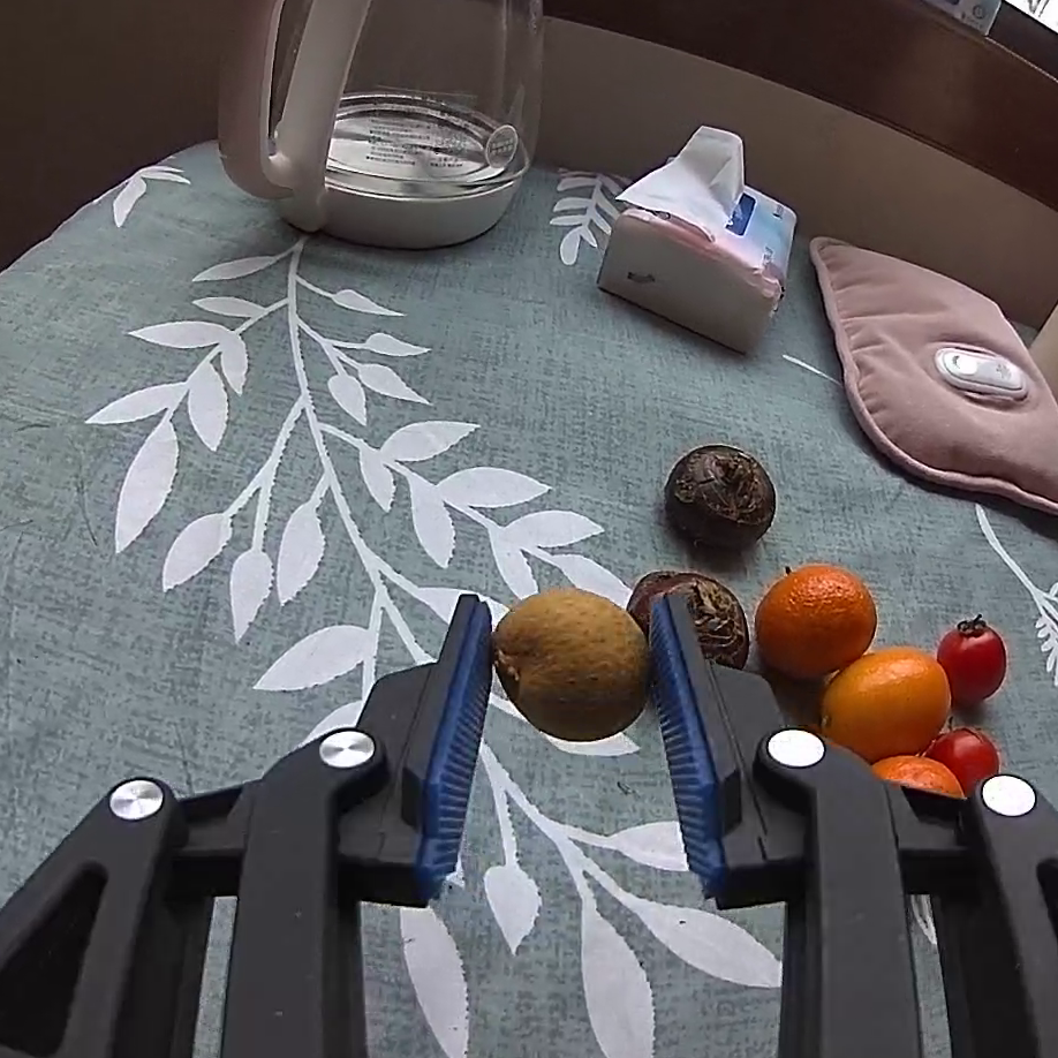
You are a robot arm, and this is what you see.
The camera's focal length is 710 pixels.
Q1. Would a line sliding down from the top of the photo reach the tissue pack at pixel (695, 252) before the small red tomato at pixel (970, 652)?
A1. Yes.

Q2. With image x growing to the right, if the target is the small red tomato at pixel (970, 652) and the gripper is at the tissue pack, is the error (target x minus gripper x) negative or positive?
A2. Positive.

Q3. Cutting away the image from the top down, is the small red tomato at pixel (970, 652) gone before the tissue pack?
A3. No.

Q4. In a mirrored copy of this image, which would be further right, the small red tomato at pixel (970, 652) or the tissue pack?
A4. The tissue pack.

